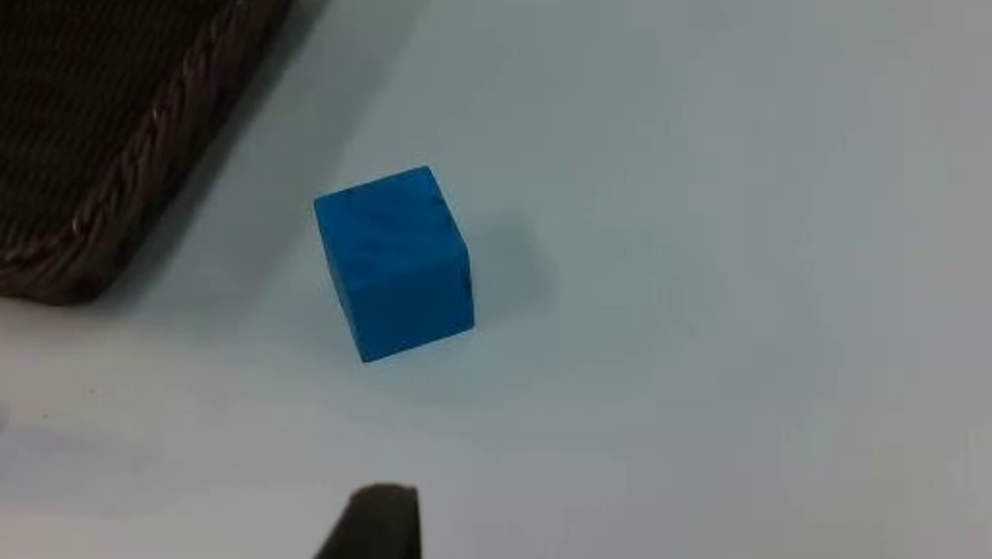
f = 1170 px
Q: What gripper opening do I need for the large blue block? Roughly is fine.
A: That'd be about 5 cm.
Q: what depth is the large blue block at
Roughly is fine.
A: 44 cm.
